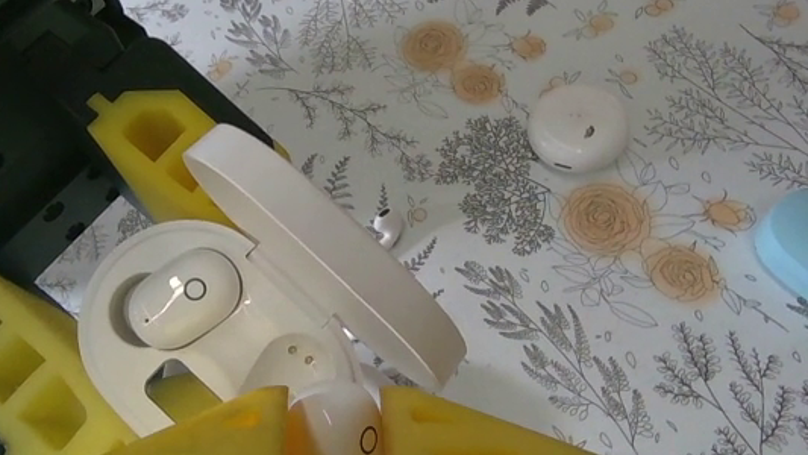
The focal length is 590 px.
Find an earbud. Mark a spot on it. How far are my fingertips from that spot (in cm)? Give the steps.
Where the fingertips would meet: pixel (334, 416), depth ≈ 9.3 cm
Earbud: pixel (179, 304), depth ≈ 10.8 cm
Forward = object depth - fingertip depth = 10.8 - 9.3 = 1.5 cm
Right of the fingertips ≈ -2.8 cm
Down from the fingertips ≈ -1.5 cm
Total distance = sqrt(forward^2 + right^2 + down^2) = sqrt(1.5^2 + (-2.8)^2 + (-1.5)^2) = 3.5 cm
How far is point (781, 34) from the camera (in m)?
0.319
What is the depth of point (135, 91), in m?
0.125
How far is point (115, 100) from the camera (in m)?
0.124
